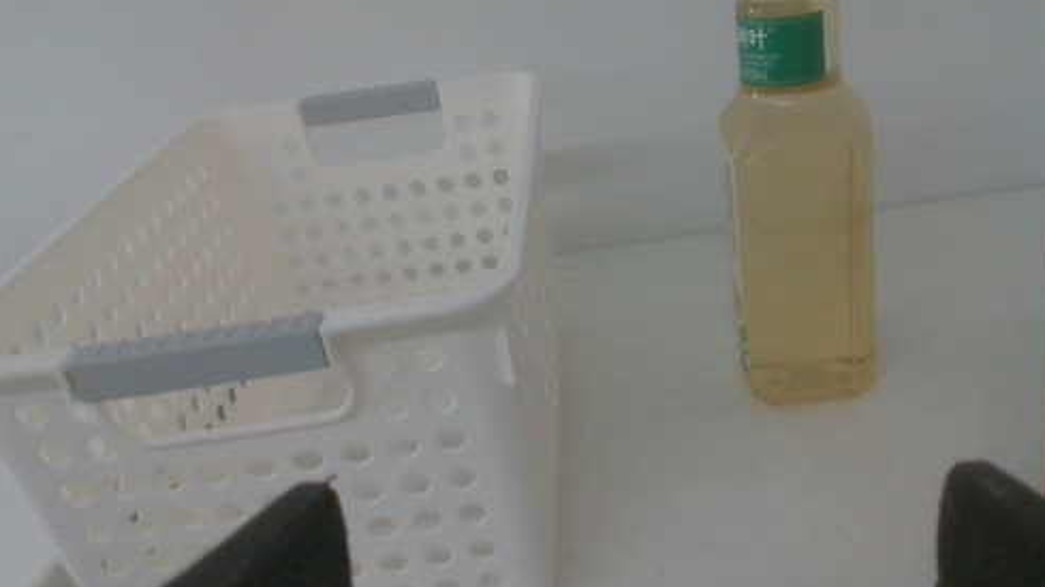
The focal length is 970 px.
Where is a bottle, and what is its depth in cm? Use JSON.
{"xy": [796, 116], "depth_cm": 37.7}
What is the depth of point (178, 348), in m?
0.26
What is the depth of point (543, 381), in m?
0.38
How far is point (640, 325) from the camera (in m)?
0.54
